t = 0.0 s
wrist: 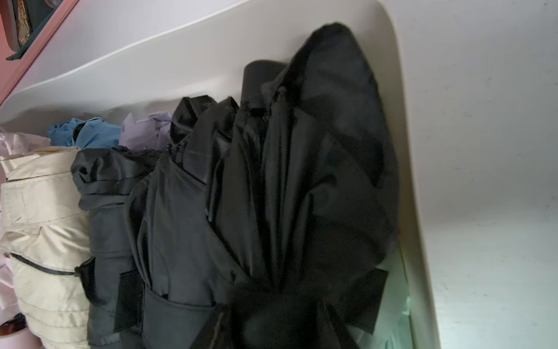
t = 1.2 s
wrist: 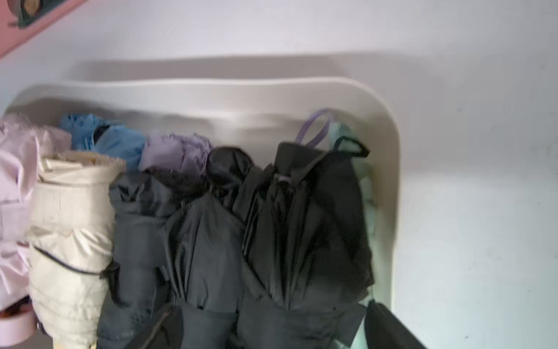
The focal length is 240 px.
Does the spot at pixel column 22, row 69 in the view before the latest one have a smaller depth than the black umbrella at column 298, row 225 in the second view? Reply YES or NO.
NO
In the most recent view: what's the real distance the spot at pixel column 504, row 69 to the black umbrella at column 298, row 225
24.7cm
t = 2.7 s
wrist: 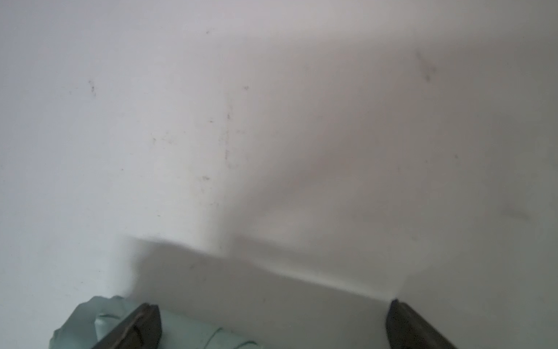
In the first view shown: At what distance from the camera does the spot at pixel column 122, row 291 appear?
13.8cm
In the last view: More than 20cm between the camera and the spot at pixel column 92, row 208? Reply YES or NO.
NO
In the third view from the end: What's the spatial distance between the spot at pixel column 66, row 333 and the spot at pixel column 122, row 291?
7.6cm
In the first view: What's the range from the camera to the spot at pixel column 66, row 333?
16.5cm
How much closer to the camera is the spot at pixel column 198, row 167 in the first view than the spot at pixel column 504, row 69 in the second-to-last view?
11.1cm
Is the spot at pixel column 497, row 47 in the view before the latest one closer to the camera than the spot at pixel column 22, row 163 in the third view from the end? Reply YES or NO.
NO
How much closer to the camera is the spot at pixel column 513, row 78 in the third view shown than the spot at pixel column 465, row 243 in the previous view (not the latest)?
13.7cm
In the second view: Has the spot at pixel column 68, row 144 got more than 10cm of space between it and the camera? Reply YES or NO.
YES
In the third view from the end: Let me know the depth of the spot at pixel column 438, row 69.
18.3cm
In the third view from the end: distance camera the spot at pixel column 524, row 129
16.8cm
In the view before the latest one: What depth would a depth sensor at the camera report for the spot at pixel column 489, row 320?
22.6cm
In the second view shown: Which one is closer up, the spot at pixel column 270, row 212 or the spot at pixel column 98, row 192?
the spot at pixel column 270, row 212
